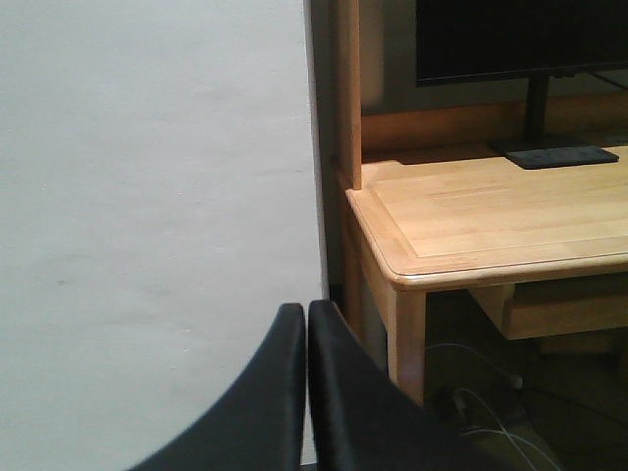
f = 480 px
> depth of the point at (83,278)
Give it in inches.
34 in
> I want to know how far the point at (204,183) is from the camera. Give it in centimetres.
80 cm
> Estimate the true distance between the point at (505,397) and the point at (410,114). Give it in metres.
0.84 m
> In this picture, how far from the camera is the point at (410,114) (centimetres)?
101 cm
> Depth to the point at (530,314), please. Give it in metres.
0.60 m
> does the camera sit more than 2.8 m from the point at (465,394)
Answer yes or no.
no
